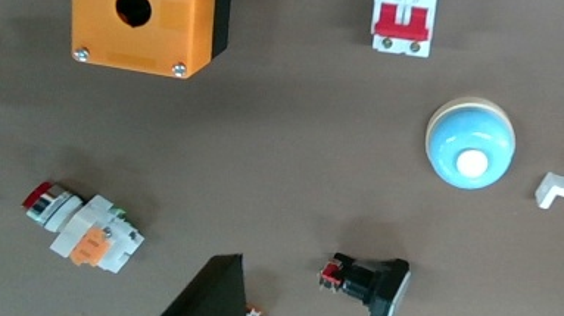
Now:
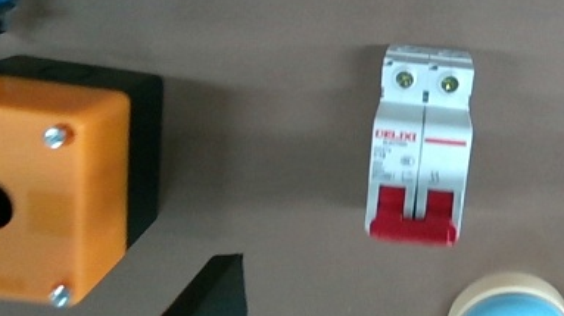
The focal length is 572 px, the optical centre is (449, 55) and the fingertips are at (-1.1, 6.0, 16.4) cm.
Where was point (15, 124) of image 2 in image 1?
out of view
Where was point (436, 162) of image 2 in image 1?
out of view
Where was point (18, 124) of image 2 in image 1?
out of view
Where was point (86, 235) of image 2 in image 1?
[194, 33]
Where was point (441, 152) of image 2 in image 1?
out of view
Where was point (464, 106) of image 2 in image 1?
out of view
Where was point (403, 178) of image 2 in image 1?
out of view
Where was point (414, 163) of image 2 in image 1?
out of view
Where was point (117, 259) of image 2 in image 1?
[206, 61]
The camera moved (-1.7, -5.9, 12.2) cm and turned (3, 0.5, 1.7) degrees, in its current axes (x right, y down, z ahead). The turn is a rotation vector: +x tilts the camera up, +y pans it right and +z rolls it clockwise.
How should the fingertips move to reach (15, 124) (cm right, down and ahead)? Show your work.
Match in image 1: out of view, so can't triangulate
Depth by eye ≈ 19.8 cm
Right of the camera ≈ -15.2 cm
Down from the camera ≈ 2.4 cm
Offset = (right, down, depth) - fingertips = (-15.2, 2.4, 19.8) - (-1.1, 6.0, 16.4) = (-14.1, -3.6, 3.4) cm
If I closed now, would that point be between the fingertips? no
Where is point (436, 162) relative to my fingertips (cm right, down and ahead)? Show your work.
Match in image 1: out of view, so can't triangulate
Depth by eye ≈ 20.4 cm
Right of the camera = (x - centre x) * depth / focal length = (436 - 449) * 20.4 / 572 = -0.5 cm
Down from the camera = (y - centre y) * depth / focal length = (162 - 55) * 20.4 / 572 = 3.8 cm
Offset = (right, down, depth) - fingertips = (-0.5, 3.8, 20.4) - (-1.1, 6.0, 16.4) = (0.6, -2.2, 4.0) cm
If I closed now, would that point be between the fingertips? no
